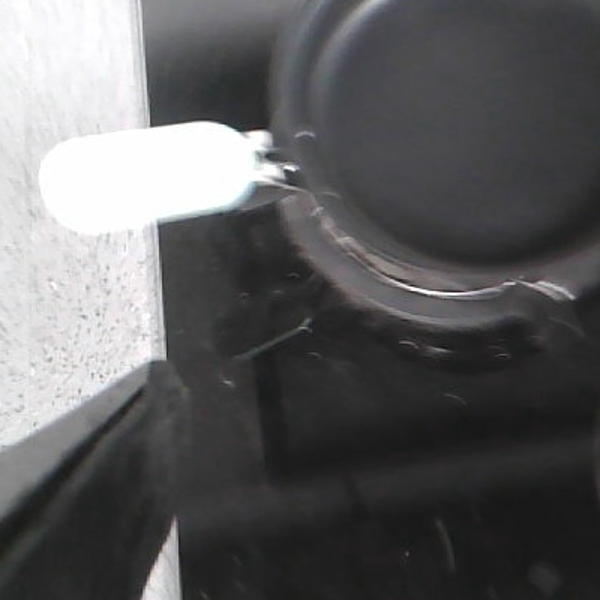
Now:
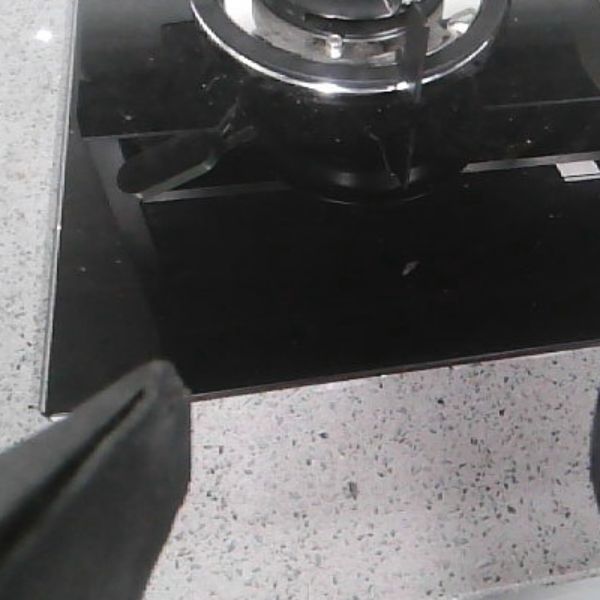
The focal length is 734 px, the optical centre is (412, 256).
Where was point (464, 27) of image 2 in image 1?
hidden
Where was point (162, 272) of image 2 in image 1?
[286, 585]
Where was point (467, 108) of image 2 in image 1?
[589, 335]
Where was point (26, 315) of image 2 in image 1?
out of view
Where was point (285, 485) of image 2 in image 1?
out of view
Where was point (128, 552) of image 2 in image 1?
on the gripper
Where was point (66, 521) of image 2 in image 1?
on the gripper
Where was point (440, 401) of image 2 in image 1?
out of view
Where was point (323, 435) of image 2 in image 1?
out of view
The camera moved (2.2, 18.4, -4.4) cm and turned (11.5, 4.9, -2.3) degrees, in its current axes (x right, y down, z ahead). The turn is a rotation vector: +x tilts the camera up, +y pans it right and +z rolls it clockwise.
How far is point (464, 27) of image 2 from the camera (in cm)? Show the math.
Same point in image 1: hidden, so can't triangulate
Estimated depth ≈ 40.2 cm
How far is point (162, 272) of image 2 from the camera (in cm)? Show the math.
Same point in image 1: (286, 585)
Lens distortion: small
With the camera's turn undone = (286, 585) rotated by (-11.5, -4.9, 2.3) degrees = (182, 784)
Shift in y = 784 - 272 = 512 px
Pixels from centre = 784 - 256 = 528 px
Depth = (focal length × move down - pixels from centre × move ahead) / shift = (734 × 18.4 - 528 × (-4.4)) / 512 = (13505.6 - (-2323.2)) / 512 = 15828.8 / 512 = 30.9 cm
